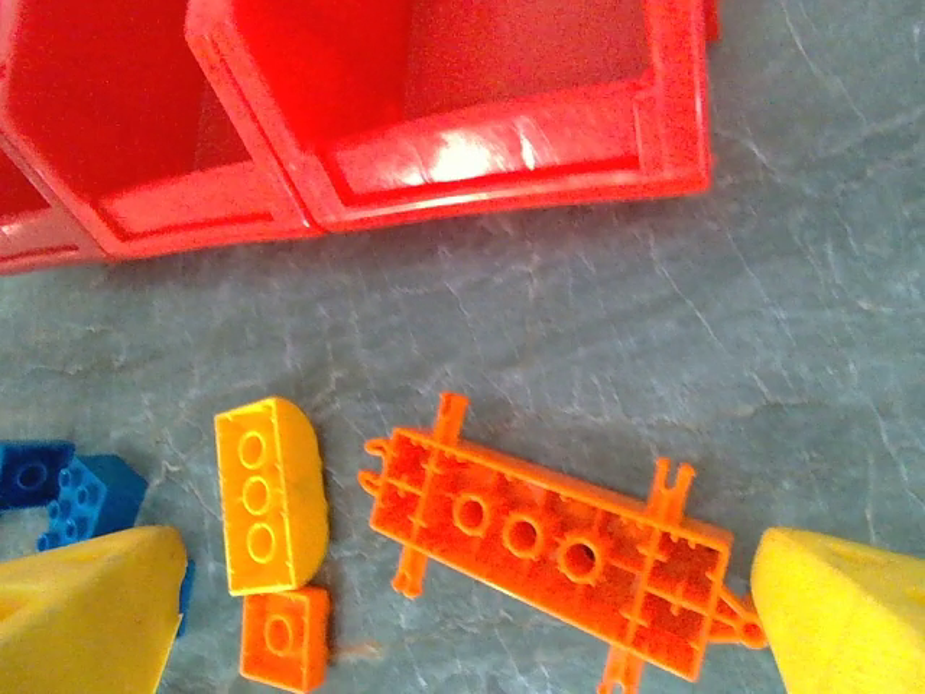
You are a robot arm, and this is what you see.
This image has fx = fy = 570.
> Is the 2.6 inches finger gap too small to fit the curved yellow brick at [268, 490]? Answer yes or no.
no
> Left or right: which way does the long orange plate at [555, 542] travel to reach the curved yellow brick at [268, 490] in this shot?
left
